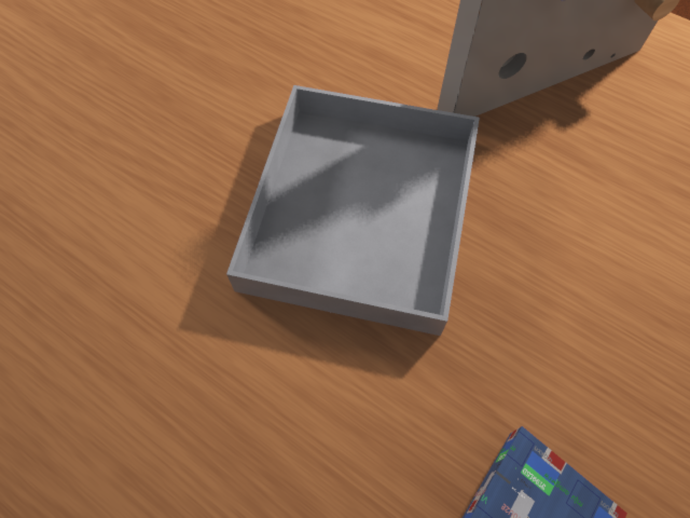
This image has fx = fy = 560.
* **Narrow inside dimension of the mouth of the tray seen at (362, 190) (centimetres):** 14 cm
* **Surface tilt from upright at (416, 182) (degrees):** 90°
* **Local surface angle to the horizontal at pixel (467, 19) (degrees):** 90°
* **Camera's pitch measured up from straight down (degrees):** 26°
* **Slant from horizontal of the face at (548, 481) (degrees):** 19°
